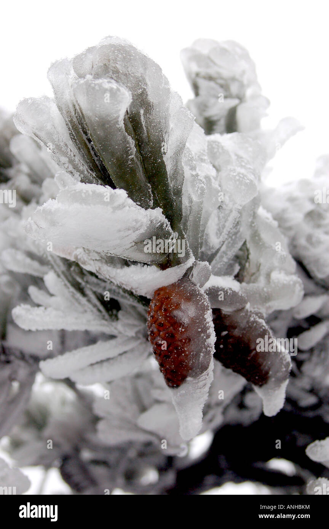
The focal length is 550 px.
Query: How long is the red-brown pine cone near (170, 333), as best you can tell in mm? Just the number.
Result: 46
